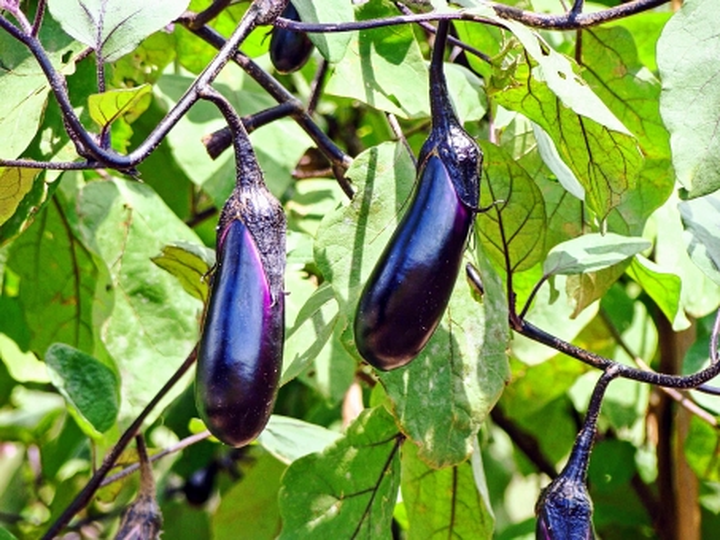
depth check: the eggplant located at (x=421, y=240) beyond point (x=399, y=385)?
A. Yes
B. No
B. No
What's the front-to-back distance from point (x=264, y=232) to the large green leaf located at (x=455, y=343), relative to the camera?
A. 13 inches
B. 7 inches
B. 7 inches
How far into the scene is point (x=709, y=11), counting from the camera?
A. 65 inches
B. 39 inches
B. 39 inches
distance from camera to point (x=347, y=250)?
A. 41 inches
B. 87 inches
A. 41 inches
